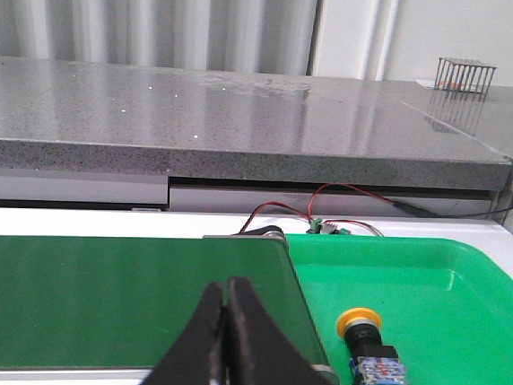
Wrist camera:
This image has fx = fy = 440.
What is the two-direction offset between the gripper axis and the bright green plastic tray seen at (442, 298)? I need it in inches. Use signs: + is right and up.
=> [8.6, -7.4]
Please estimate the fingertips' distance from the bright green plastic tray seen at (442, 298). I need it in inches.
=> 16.3
